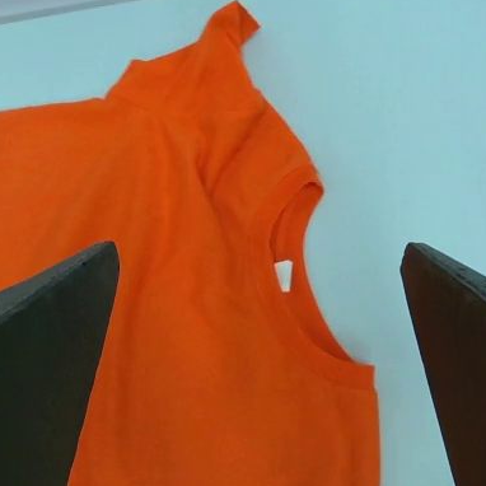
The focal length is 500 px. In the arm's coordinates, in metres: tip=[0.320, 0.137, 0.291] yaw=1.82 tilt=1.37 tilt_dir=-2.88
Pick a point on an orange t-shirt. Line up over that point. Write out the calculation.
Orange t-shirt: at (227, 397)
Spot straight below the gripper: (291, 378)
Offset right in the picture ≈ -0.051 m
Offset up in the picture ≈ -0.013 m
Picture right, in the arm's axes = (cos(yaw), sin(yaw)) = (cos(1.82), sin(1.82)) = (-0.247, 0.969)
Picture up, in the arm's axes = (-sin(yaw), cos(yaw)) = (-0.969, -0.247)
Move = offset right * picture right + offset up * picture up = -0.051 * (-0.247, 0.969) + (-0.013) * (-0.969, -0.247) = (0.025, -0.046) m
New position = tip + move = (0.320, 0.137) + (0.025, -0.046) = (0.345, 0.091) m
Distance to move = sqrt(0.025^2 + (-0.046)^2) = 0.052 m
Lined up before the move (within 0.02 m)? 0.052 >= 0.02, so no
